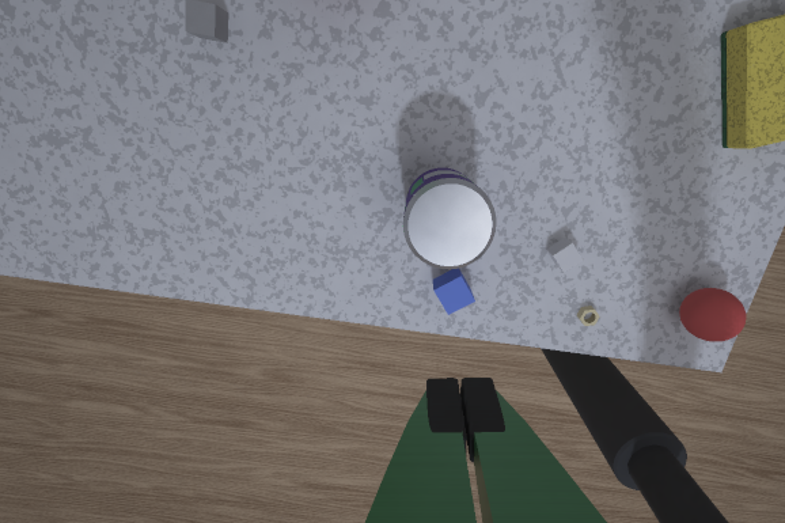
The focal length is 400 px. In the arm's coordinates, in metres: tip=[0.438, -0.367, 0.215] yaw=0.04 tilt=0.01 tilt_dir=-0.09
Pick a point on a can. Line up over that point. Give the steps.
Can: pixel (447, 219)
Where the gripper would land: (431, 231)
Error right in the image ≈ 0.012 m
Error up in the image ≈ 0.010 m
Image right, in the arm's axes = (cos(yaw), sin(yaw)) = (cos(0.04), sin(0.04)) = (0.999, 0.040)
Image up, in the arm's axes = (-sin(yaw), cos(yaw)) = (-0.040, 0.999)
Move = error right × image right + error up × image up = 0.012 × (0.999, 0.040) + 0.010 × (-0.040, 0.999) = (0.012, 0.010) m
New position = tip + move = (0.438, -0.367) + (0.012, 0.010) = (0.450, -0.357) m
Length of the move = √(0.012² + 0.010²) = 0.016 m
Lined up before moving (within 0.02 m)? 0.016 < 0.02, so yes
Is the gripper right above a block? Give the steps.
Block: pixel (207, 21)
Where the gripper would land: (431, 231)
Error right in the image ≈ -0.189 m
Error up in the image ≈ 0.172 m
Image right, in the arm's axes = (cos(yaw), sin(yaw)) = (cos(0.04), sin(0.04)) = (0.999, 0.040)
Image up, in the arm's axes = (-sin(yaw), cos(yaw)) = (-0.040, 0.999)
Move = error right × image right + error up × image up = -0.189 × (0.999, 0.040) + 0.172 × (-0.040, 0.999) = (-0.196, 0.164) m
New position = tip + move = (0.438, -0.367) + (-0.196, 0.164) = (0.242, -0.203) m
Length of the move = √((-0.196)² + 0.164²) = 0.256 m
Lined up (within 0.02 m)? 0.256 ≥ 0.02, so no
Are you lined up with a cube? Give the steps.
Cube: pixel (452, 291)
Where the gripper would land: (431, 231)
Error right in the image ≈ 0.025 m
Error up in the image ≈ -0.083 m
Image right, in the arm's axes = (cos(yaw), sin(yaw)) = (cos(0.04), sin(0.04)) = (0.999, 0.040)
Image up, in the arm's axes = (-sin(yaw), cos(yaw)) = (-0.040, 0.999)
Move = error right × image right + error up × image up = 0.025 × (0.999, 0.040) + (-0.083) × (-0.040, 0.999) = (0.028, -0.082) m
New position = tip + move = (0.438, -0.367) + (0.028, -0.082) = (0.466, -0.449) m
Length of the move = √(0.028² + (-0.082)²) = 0.087 m
Lined up (within 0.02 m)? 0.087 ≥ 0.02, so no
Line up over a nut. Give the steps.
Nut: pixel (591, 319)
Where the gripper would land: (431, 231)
Error right in the image ≈ 0.183 m
Error up in the image ≈ -0.131 m
Image right, in the arm's axes = (cos(yaw), sin(yaw)) = (cos(0.04), sin(0.04)) = (0.999, 0.040)
Image up, in the arm's axes = (-sin(yaw), cos(yaw)) = (-0.040, 0.999)
Move = error right × image right + error up × image up = 0.183 × (0.999, 0.040) + (-0.131) × (-0.040, 0.999) = (0.188, -0.124) m
New position = tip + move = (0.438, -0.367) + (0.188, -0.124) = (0.626, -0.491) m
Length of the move = √(0.188² + (-0.124)²) = 0.225 m
Lined up before moving (within 0.02 m)? 0.225 ≥ 0.02, so no
